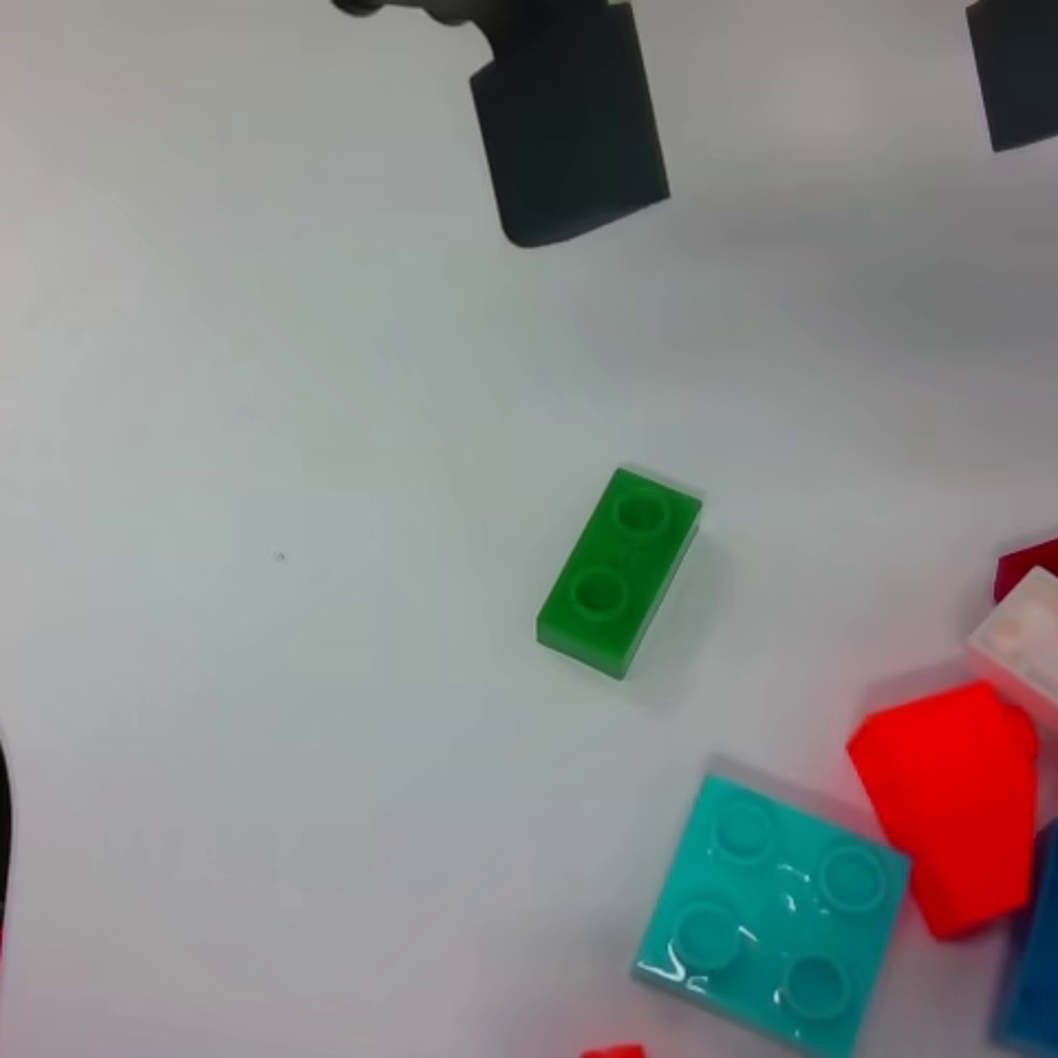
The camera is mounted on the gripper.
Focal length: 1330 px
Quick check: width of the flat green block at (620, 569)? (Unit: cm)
1.6 centimetres
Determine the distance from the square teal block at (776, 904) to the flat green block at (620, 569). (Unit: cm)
5.6 centimetres
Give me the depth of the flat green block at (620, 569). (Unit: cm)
21.6 centimetres
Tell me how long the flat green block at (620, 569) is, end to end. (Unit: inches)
1.3 inches
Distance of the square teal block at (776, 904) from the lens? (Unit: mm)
193 millimetres
